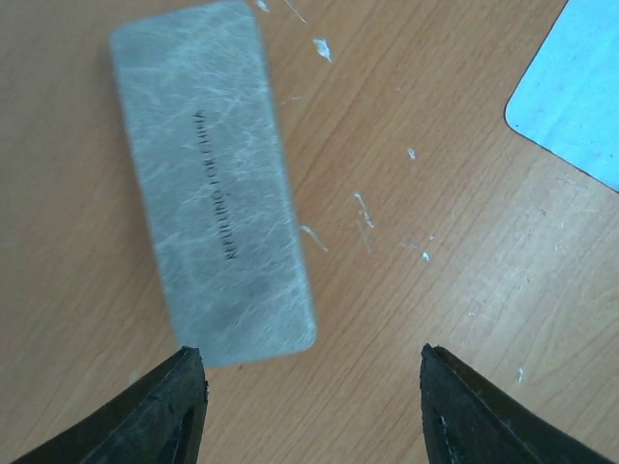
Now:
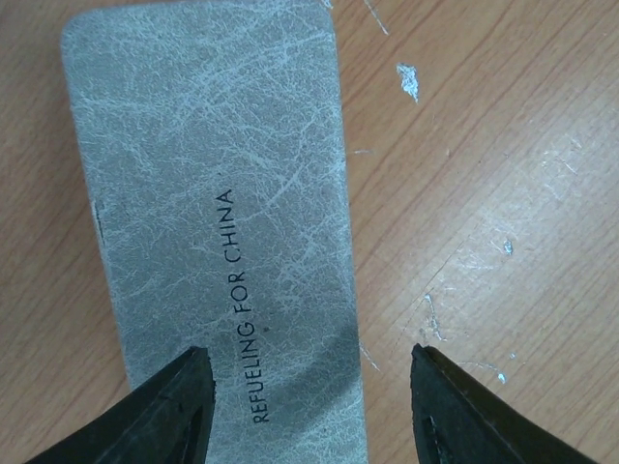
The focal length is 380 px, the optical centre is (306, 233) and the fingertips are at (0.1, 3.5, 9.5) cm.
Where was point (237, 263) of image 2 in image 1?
[208, 153]
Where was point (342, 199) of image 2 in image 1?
[267, 108]
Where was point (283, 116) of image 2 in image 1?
[227, 64]
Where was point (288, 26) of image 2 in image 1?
[226, 16]
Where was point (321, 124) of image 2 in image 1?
[249, 66]
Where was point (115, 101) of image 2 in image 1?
[137, 67]
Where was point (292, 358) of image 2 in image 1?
[248, 211]
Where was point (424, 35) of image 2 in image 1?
[328, 18]
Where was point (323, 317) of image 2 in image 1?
[263, 183]
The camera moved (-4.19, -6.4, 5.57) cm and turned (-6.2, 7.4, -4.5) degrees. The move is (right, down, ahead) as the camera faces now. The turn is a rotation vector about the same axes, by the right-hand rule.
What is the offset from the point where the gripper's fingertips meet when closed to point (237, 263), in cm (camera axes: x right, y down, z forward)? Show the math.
Match in image 1: (208, 153)
Lens distortion: small
Corrected for the turn = (208, 153) rotated by (6.2, -7.4, 4.5) degrees = (158, 94)
Shift in y = 94 − 263 = -169 px
Pixels from centre = 94 − 233 = -139 px
Depth = (focal length × move down − pixels from centre × move ahead) / shift = (380 × (-6.4) − (-139) × 5.57) / (-169) = (-2432 − (-774.23)) / (-169) = -1657.77 / (-169) = 9.8 cm
Right of the camera = (x − centre x) × depth / focal length = (237 − 306) × 9.8 / 380 = -1.8 cm
Down from the camera = (y − centre y) × depth / focal length = (263 − 233) × 9.8 / 380 = 0.8 cm
Offset = (right, down, depth) − fingertips = (-1.8, 0.8, 9.8) − (0.1, 3.5, 9.5) = (-1.9, -2.7, 0.3) cm
Between the fingers? no
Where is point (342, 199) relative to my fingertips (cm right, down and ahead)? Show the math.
Match in image 1: (267, 108)
Lens distortion: small
Corrected for the turn = (267, 108) rotated by (6.2, -7.4, 4.5) degrees = (226, 52)
Shift in y = 52 − 199 = -147 px
Pixels from centre = 52 − 233 = -181 px
Depth = (focal length × move down − pixels from centre × move ahead) / shift = (380 × (-6.4) − (-181) × 5.57) / (-147) = (-2432 − (-1008.17)) / (-147) = -1423.83 / (-147) = 9.7 cm
Right of the camera = (x − centre x) × depth / focal length = (342 − 306) × 9.7 / 380 = 0.9 cm
Down from the camera = (y − centre y) × depth / focal length = (199 − 233) × 9.7 / 380 = -0.9 cm
Offset = (right, down, depth) − fingertips = (0.9, -0.9, 9.7) − (0.1, 3.5, 9.5) = (0.8, -4.4, 0.2) cm
Between the fingers? no
